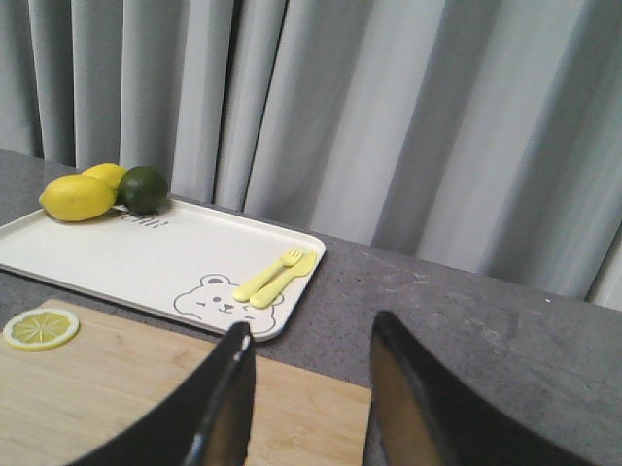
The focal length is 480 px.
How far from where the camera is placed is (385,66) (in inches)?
26.89

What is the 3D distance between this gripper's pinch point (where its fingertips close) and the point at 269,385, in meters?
0.323

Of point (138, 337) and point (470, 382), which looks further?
point (470, 382)

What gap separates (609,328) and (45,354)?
0.670 meters

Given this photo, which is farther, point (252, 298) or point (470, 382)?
point (252, 298)

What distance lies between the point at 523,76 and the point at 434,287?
30.9 centimetres

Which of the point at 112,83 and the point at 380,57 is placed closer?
the point at 380,57

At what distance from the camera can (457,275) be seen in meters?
0.717

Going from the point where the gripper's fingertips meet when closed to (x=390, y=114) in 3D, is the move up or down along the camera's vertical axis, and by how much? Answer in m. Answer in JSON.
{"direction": "up", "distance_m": 0.189}

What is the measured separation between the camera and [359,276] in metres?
0.661

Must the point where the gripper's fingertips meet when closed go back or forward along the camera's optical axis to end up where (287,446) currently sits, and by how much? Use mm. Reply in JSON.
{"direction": "forward", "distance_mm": 248}

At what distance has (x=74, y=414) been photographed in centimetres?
36.0

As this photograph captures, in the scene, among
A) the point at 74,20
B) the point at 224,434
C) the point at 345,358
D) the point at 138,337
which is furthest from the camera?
the point at 74,20

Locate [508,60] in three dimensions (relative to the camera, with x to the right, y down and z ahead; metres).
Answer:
(0.271, -0.218, 0.652)

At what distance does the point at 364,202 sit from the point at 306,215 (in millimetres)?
116

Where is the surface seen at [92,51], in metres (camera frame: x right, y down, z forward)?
(-0.349, -0.276, 0.782)

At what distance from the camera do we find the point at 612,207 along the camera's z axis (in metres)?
0.663

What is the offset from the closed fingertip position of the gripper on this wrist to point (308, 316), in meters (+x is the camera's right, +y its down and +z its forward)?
(-0.002, 0.077, 0.435)

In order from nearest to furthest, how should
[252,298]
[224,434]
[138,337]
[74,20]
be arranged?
[224,434] < [138,337] < [252,298] < [74,20]

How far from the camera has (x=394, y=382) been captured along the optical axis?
0.289ft

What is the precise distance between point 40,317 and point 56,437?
0.457ft

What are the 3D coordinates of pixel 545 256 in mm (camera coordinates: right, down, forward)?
(366, 54, 742)

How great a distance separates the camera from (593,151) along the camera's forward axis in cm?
67.3

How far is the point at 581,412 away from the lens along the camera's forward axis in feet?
1.579

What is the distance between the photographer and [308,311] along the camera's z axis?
0.560 meters

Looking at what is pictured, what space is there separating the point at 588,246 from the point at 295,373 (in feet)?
1.630

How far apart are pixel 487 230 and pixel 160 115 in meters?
0.557
